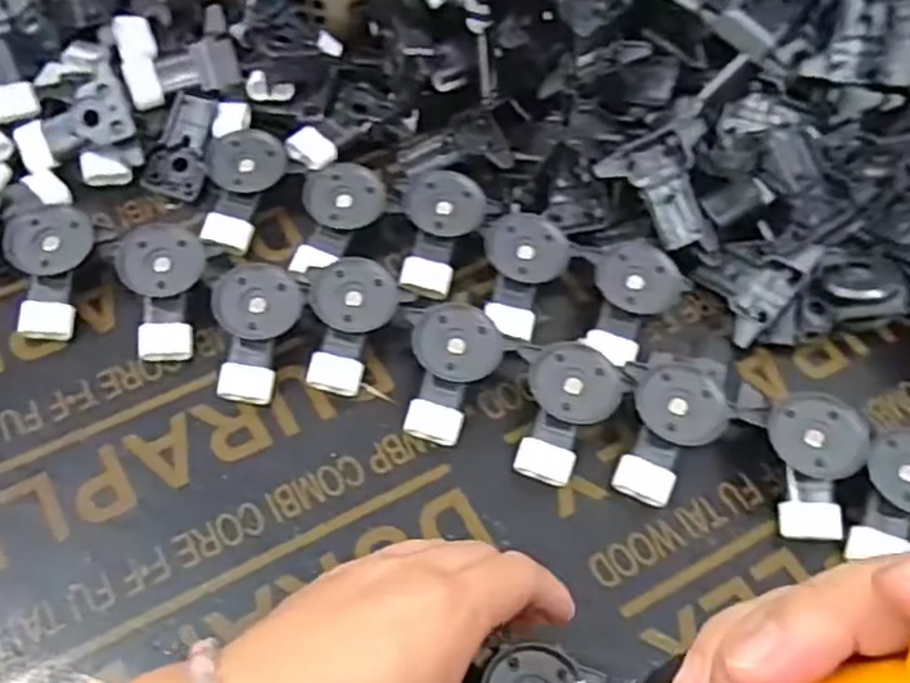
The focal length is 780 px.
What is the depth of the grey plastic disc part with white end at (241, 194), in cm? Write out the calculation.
Opposite edges: (258, 129), (216, 245)
Actual span ≈ 6.8 cm
Span in pixels = sqrt((258 - 216)^2 + (245 - 129)^2) = 123 px
Depth = focal length * actual span / span in pixels = 780 * 6.8 / 123 = 43.1 cm
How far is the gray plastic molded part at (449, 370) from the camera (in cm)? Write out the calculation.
Opposite edges: (468, 305), (425, 441)
Actual span ≈ 7.1 cm
Span in pixels = sqrt((468 - 425)^2 + (441 - 305)^2) = 143 px
Depth = focal length * actual span / span in pixels = 780 * 7.1 / 143 = 38.7 cm
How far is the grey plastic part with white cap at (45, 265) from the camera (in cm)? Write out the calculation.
Opposite edges: (48, 205), (48, 341)
Actual span ≈ 7.0 cm
Span in pixels = 341 - 205 = 136 px
Depth = focal length * actual span / span in pixels = 780 * 7.0 / 136 = 40.1 cm
